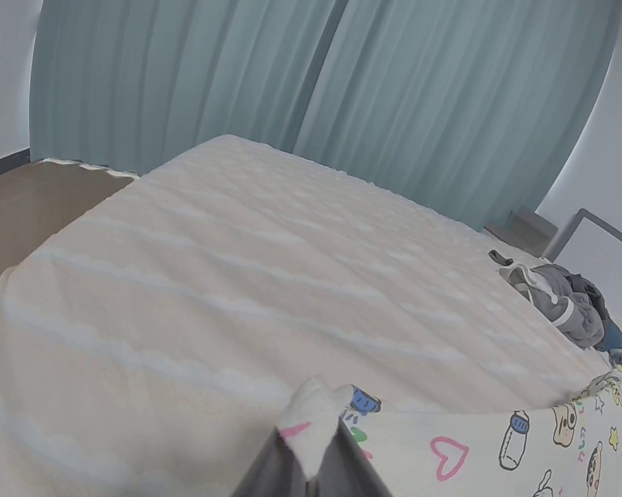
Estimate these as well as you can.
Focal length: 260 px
i need the depth for the surface at (267,195) The camera is 48.4 cm from the surface at (267,195).
How far does the surface at (411,83) sit from the surface at (203,184)? About 116.1 cm apart.
Need to know if the surface at (505,171) is further from the camera than the surface at (411,83). Return a boolean. true
Looking at this photo, what's the depth of the surface at (203,184)? Around 43.8 cm.
Compute the depth of the surface at (473,151) in camera coordinates. Close to 128.5 cm.
